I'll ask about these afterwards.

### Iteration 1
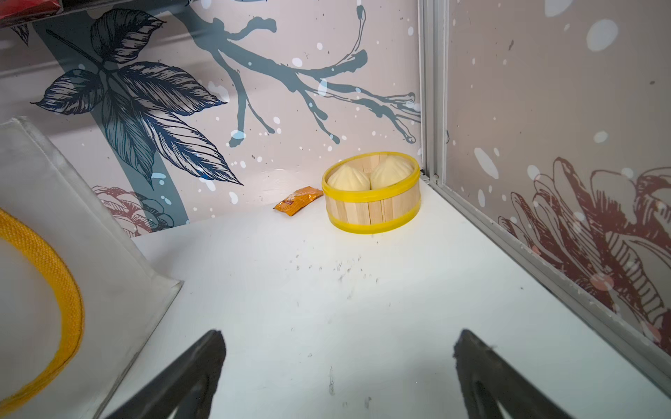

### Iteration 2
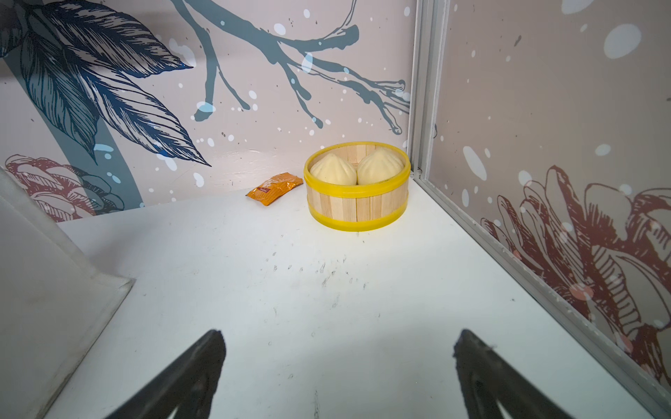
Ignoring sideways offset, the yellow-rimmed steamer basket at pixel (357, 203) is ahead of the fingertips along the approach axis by 221 millimetres.
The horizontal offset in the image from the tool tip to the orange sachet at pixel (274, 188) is 116 millimetres left.
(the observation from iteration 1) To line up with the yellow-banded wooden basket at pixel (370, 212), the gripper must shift right.
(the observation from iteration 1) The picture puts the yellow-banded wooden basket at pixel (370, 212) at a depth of 347 millimetres.
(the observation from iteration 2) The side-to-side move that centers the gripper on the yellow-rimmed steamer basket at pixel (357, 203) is 27 millimetres right.
